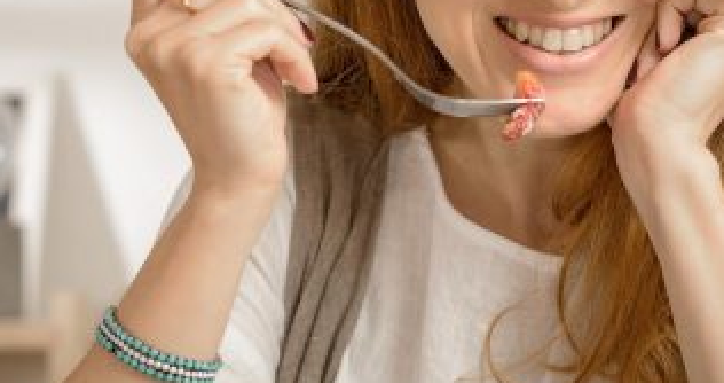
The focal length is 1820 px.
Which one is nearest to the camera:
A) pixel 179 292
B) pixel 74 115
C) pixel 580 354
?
pixel 179 292

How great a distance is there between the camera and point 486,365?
4.49 ft

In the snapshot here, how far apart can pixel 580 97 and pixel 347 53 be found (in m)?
0.27

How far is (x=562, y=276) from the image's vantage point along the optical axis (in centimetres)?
134

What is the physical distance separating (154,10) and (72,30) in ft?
4.87

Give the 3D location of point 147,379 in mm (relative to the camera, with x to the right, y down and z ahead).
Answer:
(-131, 115, 1114)

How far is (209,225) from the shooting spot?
3.71ft

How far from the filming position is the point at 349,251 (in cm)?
142

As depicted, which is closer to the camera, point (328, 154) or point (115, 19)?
point (328, 154)

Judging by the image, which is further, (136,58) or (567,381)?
(567,381)

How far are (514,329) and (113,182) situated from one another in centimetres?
127

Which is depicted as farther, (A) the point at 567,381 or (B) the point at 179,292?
(A) the point at 567,381

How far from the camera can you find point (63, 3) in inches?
102

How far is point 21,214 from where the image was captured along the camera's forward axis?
8.27ft

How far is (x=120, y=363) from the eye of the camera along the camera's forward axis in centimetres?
112

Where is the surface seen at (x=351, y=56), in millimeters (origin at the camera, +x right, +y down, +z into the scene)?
(-9, -112, 1508)

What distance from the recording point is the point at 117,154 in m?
2.57

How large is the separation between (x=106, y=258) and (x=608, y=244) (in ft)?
4.41

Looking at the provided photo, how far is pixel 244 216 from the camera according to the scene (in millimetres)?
1140

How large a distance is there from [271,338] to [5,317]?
1.06 metres

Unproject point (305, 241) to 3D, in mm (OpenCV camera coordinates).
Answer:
(-44, 39, 1414)

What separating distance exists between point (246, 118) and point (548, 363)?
0.36 m

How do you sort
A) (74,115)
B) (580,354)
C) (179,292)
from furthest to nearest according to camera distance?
(74,115), (580,354), (179,292)
